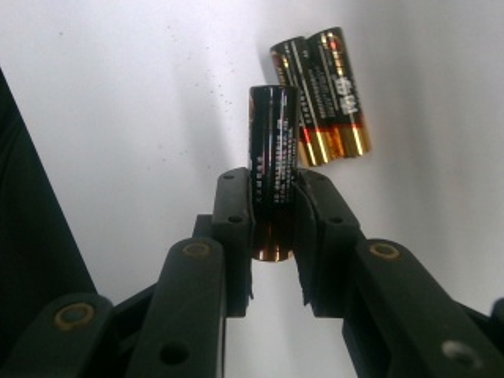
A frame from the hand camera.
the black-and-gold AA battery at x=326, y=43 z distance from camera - 12.5 cm
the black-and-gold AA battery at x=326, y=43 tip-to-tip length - 4.9 cm
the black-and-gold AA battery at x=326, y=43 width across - 1.2 cm
